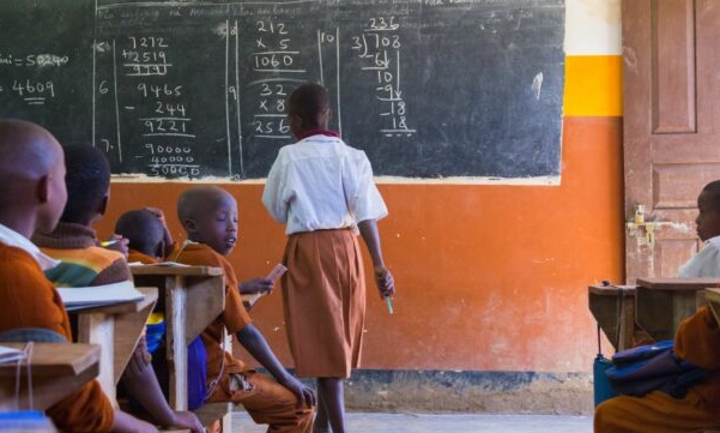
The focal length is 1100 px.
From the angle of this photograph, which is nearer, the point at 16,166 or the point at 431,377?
the point at 16,166

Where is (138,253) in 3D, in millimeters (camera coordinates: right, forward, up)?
(-678, 3354, -114)

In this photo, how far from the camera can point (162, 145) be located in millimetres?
5692

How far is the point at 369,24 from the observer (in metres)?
5.64

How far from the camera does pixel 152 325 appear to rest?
10.0ft

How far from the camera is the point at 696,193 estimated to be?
5.46m

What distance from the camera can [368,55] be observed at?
5.64 metres

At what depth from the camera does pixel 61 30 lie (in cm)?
569

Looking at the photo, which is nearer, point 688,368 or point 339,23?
point 688,368

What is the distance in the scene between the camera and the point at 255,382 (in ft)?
11.3

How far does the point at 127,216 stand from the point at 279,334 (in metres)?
2.25

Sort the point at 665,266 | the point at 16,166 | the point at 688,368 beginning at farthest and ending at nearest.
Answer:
the point at 665,266
the point at 688,368
the point at 16,166

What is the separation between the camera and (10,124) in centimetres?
208

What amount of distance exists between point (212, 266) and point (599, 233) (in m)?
3.00

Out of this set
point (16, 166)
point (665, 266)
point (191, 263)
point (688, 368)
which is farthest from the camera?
point (665, 266)

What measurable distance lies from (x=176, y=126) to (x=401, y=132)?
1167 millimetres

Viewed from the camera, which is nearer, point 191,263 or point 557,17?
point 191,263

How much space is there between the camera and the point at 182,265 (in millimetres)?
3033

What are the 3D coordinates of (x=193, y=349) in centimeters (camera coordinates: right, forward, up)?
(-50, 331, -40)

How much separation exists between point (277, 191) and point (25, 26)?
6.88 ft

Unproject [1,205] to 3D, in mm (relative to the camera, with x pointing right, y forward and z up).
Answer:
(-674, 2054, 20)

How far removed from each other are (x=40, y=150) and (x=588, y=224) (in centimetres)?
398

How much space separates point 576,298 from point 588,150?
0.75 m
